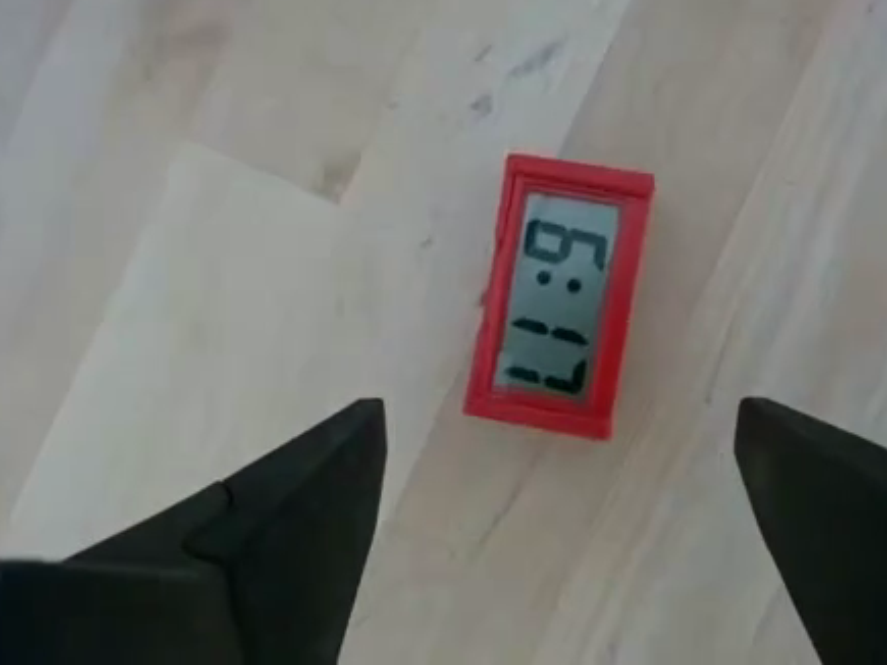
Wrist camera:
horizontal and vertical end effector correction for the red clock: right by 0.004 m and up by 0.002 m
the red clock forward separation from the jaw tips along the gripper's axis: 0.039 m
